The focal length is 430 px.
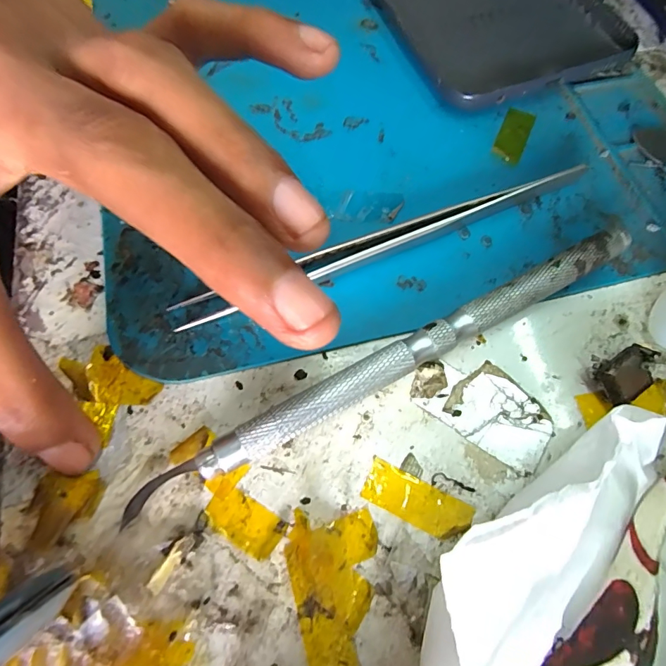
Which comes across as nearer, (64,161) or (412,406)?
(64,161)

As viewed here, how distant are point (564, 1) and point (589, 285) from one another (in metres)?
0.132

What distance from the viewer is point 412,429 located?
11.0 centimetres

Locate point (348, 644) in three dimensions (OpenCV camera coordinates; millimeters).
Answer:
(3, 66, 92)

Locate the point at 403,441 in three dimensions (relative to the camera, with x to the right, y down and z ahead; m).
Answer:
(0.018, 0.027, 0.109)

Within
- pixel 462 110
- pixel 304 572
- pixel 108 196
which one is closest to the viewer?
pixel 108 196

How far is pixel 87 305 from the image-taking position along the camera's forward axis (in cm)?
12.2

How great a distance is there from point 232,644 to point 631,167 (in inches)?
7.04

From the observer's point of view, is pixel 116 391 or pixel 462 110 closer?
pixel 116 391

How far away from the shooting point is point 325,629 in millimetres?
93

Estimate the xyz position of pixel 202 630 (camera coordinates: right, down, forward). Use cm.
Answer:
(-2.8, 6.3, 9.2)

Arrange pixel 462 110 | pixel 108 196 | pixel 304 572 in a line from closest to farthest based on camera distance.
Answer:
pixel 108 196, pixel 304 572, pixel 462 110

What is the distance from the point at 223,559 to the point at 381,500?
0.125 feet

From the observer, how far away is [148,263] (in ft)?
0.414

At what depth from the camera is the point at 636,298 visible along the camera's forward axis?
127mm

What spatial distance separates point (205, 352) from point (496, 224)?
0.312 feet

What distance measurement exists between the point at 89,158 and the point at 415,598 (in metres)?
0.108

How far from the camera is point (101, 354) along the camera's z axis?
0.380 feet

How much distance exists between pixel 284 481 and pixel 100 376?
55 mm

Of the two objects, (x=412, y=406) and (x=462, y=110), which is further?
(x=462, y=110)

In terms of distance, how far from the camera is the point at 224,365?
0.114 m

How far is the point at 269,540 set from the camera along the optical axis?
0.099 meters

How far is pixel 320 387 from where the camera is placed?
107mm
